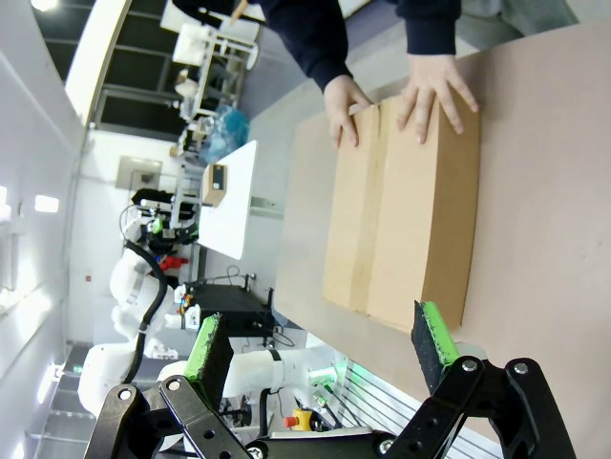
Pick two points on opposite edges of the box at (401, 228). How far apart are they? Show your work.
Real span ≈ 28.3 cm
Endpoints: (390, 325), (414, 127)
Span in the image = √((414 - 390)² + (325 - 127)²) = 199 px
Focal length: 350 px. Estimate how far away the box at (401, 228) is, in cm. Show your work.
Distance = focal length × real span / span in the image = 350 × 28.3 / 199 = 49.8 cm
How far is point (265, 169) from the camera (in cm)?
355.7
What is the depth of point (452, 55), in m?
0.41
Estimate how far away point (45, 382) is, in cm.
311.1
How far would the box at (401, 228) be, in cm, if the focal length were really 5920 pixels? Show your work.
Distance = focal length × real span / span in the image = 5920 × 28.3 / 199 = 841.9 cm
